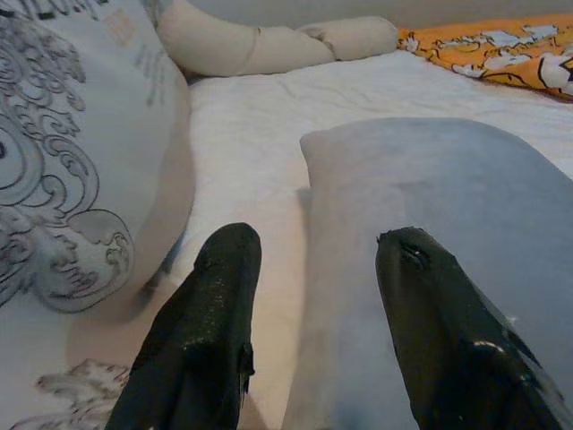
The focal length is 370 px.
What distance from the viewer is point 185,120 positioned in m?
0.75

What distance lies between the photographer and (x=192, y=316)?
0.209 feet

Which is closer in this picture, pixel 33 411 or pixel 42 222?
pixel 33 411

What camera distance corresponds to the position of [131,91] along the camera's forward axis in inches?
20.31

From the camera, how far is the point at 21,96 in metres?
0.28

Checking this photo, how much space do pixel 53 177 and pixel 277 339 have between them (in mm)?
224

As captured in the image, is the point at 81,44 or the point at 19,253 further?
the point at 81,44

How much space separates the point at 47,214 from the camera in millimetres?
243

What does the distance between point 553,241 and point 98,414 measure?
0.27m

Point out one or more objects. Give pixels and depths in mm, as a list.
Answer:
- pillow (447, 205): 251 mm

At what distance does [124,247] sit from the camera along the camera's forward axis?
314 mm

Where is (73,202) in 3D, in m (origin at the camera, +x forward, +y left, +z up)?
(0.276, 0.164, 0.011)

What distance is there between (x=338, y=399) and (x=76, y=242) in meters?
0.20

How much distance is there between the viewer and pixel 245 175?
1.928 feet

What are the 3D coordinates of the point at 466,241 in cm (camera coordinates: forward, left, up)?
(22.5, -10.7, -1.5)

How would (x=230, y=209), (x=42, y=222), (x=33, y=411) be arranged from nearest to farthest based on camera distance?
(x=33, y=411) → (x=42, y=222) → (x=230, y=209)

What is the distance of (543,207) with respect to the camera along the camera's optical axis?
24.5 centimetres

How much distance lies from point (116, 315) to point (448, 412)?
0.28 m
